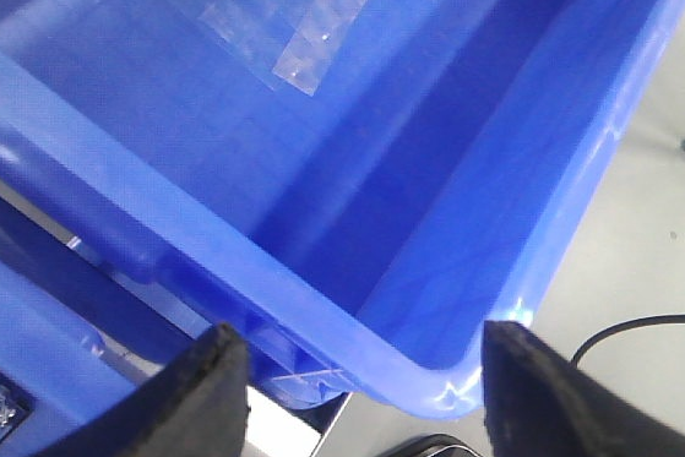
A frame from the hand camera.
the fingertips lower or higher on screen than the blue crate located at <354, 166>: lower
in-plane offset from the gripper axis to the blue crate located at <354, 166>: left 1 mm; down 27 mm
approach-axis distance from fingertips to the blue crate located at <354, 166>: 279 mm
